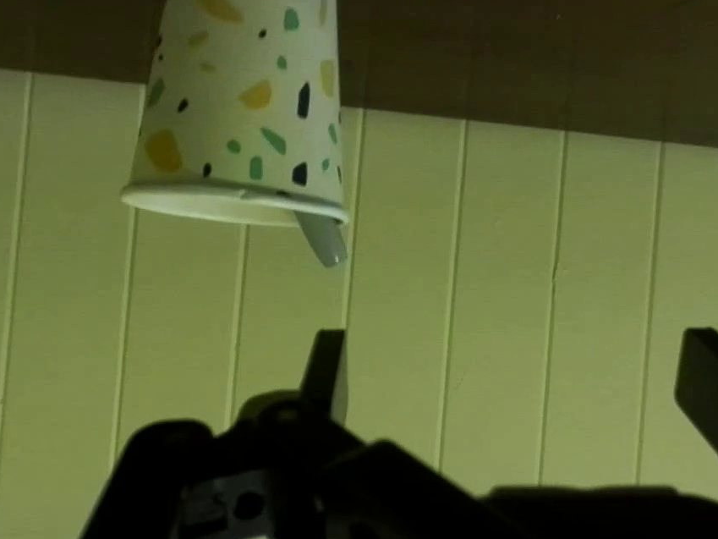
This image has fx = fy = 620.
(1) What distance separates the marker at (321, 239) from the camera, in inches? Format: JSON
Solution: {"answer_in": 10.1}
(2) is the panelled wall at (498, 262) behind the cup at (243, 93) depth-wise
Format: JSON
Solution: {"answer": true}
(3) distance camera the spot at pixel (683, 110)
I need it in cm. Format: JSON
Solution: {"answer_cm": 41.5}
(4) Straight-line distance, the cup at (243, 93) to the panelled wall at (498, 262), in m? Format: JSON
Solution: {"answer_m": 0.315}
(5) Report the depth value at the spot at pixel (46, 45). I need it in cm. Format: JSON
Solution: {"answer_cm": 41.3}
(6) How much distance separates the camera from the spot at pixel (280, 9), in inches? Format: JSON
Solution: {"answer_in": 8.6}
